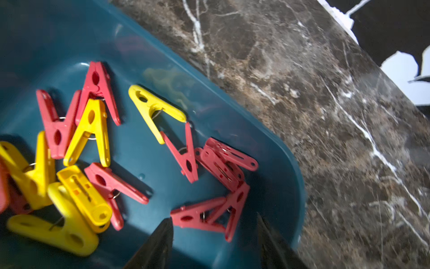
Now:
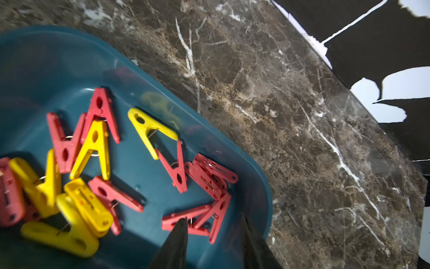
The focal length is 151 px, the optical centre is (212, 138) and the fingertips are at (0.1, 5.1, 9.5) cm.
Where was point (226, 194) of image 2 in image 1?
[244, 184]
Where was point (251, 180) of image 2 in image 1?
[277, 166]
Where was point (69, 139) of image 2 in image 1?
[62, 120]
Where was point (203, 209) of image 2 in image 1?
[218, 201]
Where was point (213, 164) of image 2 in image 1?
[228, 149]
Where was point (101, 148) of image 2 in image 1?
[98, 131]
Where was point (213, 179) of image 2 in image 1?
[228, 167]
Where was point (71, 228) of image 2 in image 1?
[65, 221]
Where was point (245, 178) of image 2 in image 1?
[269, 164]
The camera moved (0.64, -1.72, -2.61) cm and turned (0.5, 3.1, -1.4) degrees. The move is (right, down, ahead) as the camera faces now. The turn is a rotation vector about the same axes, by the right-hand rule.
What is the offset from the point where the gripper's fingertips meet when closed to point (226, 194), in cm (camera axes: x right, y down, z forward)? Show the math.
In image 1: (244, 184)
Lens distortion: small
Without the rotation = (244, 184) rotated by (-0.5, -3.1, 1.4) degrees = (234, 186)
Disparity in x = 234 - 226 = 8 px, too small to triangulate
Depth ≈ 18.7 cm
Right of the camera ≈ 1.7 cm
Down from the camera ≈ 6.5 cm
From the fingertips = (right, down, depth) - fingertips = (1.7, 6.5, 18.7) - (0.1, 5.1, 9.5) = (1.6, 1.4, 9.2) cm
If I closed now, would that point be between the fingertips? no
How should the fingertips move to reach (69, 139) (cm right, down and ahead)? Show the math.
In image 1: (62, 120)
Lens distortion: small, but non-square pixels can throw off triangulation
Depth ≈ 15.1 cm
Right of the camera = (x - centre x) · depth / focal length = (69 - 212) · 15.1 / 151 = -14.3 cm
Down from the camera = (y - centre y) · depth / focal length = (139 - 138) · 15.1 / 151 = 0.1 cm
From the fingertips = (right, down, depth) - fingertips = (-14.3, 0.1, 15.1) - (0.1, 5.1, 9.5) = (-14.4, -5.0, 5.6) cm
If I closed now, would that point be between the fingertips? no
